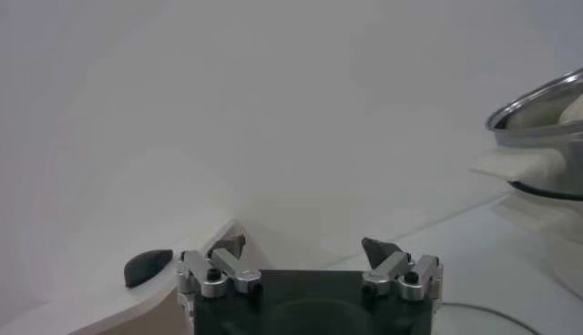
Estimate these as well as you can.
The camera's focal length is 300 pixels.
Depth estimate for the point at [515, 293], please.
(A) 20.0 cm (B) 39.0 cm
(B) 39.0 cm
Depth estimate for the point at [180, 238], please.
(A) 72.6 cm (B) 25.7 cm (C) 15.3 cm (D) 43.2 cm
(A) 72.6 cm
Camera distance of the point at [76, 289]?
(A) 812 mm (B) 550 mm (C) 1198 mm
(A) 812 mm
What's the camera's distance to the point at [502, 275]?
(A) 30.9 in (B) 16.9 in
(B) 16.9 in
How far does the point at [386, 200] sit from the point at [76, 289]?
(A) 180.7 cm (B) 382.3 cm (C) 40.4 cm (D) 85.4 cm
(D) 85.4 cm
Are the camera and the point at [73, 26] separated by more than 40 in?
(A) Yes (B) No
(B) No
